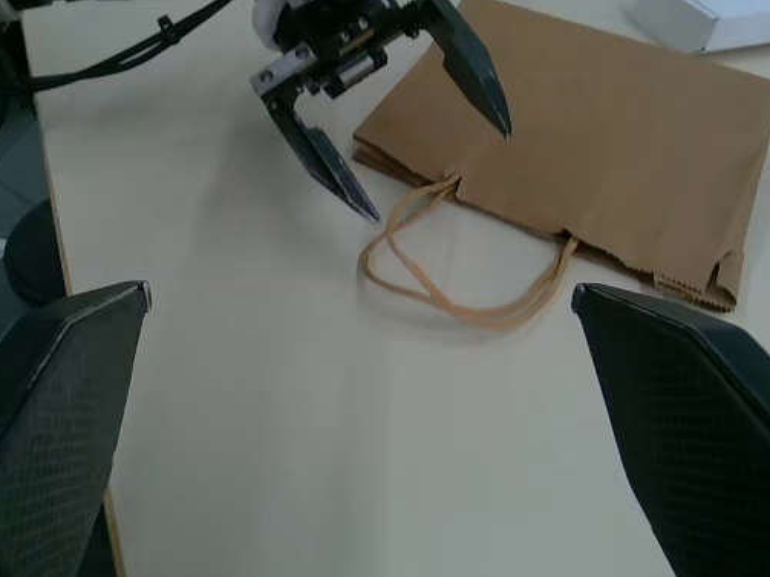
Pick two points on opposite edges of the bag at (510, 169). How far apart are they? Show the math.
Physical span ≈ 20.7 cm
Opposite edges: (359, 127), (744, 236)
Span in the image = √((744 - 359)² + (236 - 127)²) = 400 px
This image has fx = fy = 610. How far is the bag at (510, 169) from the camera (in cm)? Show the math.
Depth = focal length · physical span / span in the image = 610 · 20.7 / 400 = 31.6 cm
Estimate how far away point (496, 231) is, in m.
0.32
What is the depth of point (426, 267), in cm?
29.9
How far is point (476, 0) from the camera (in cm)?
40.8
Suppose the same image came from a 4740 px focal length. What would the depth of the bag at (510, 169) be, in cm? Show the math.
Depth = focal length · physical span / span in the image = 4740 · 20.7 / 400 = 245.3 cm
